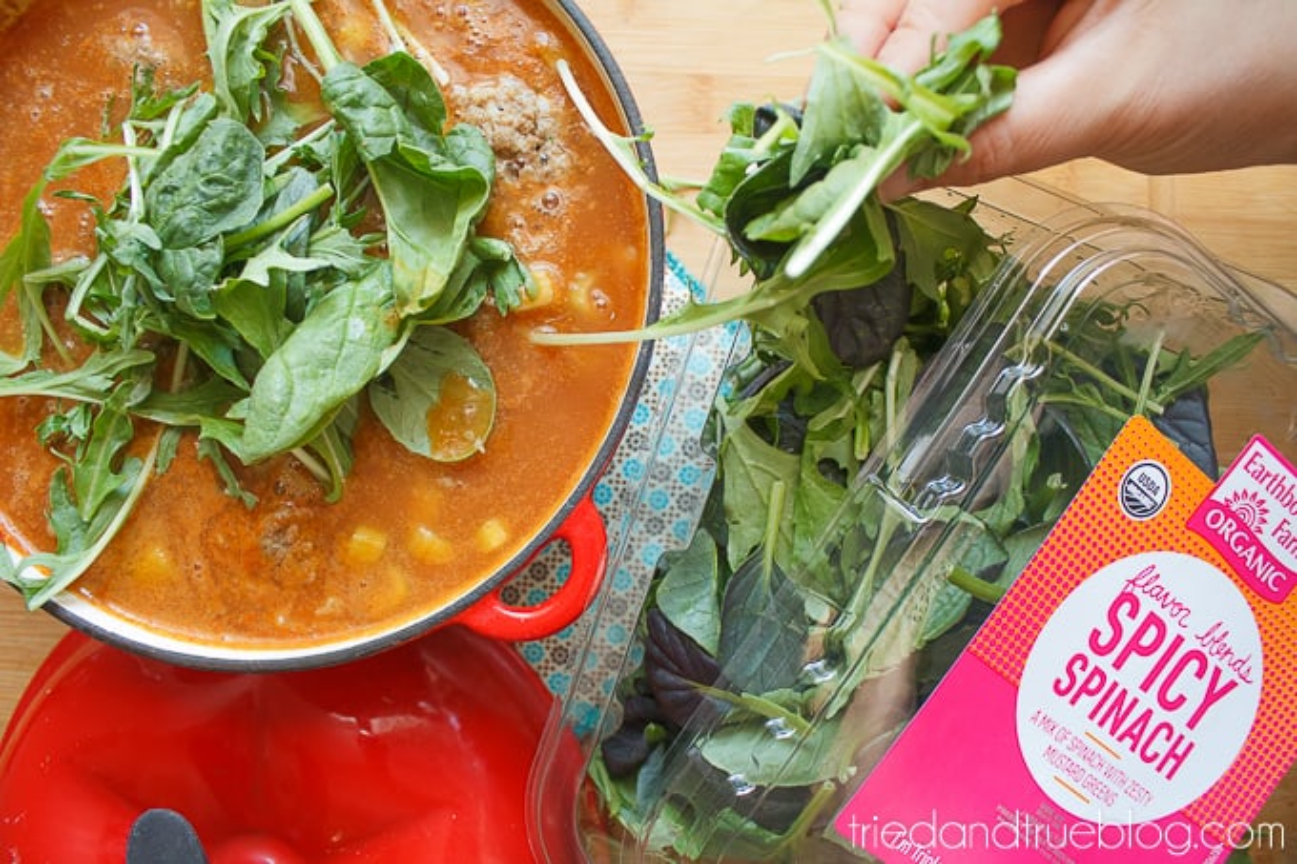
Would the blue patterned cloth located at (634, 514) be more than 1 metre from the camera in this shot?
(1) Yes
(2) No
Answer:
(2)
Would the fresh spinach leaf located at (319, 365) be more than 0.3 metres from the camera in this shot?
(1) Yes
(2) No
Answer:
(1)
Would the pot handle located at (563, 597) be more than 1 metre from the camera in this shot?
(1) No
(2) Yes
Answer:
(1)
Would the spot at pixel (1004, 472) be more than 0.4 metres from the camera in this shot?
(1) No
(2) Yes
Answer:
(2)
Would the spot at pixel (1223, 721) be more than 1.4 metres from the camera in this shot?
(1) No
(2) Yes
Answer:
(1)
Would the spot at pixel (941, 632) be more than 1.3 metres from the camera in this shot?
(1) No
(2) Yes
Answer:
(1)
